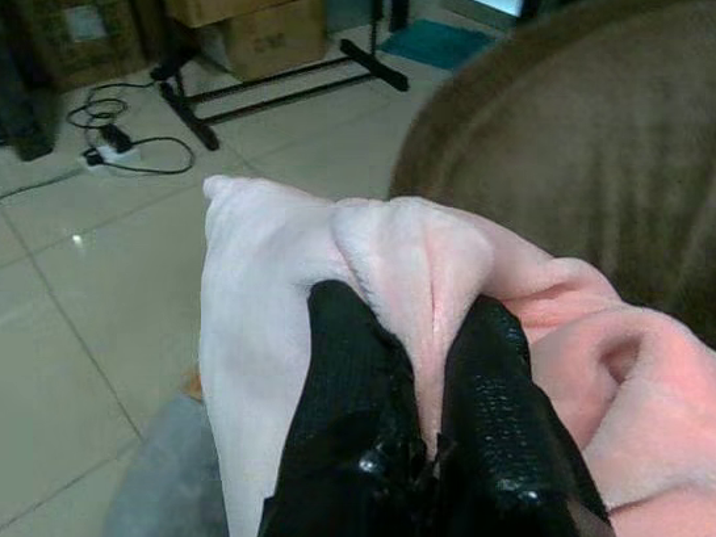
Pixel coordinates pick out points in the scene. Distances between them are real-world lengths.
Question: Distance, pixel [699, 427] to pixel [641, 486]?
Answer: ~1.2 centimetres

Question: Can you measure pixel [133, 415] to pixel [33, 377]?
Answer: ~20.6 centimetres

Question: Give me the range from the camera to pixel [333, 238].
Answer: ~9.5 centimetres

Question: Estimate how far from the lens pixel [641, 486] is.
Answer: ~7.4 centimetres

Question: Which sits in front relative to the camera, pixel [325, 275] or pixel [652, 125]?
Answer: pixel [325, 275]

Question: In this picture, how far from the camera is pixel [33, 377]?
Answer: ~94.4 centimetres

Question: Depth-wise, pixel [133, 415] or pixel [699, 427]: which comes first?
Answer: pixel [699, 427]

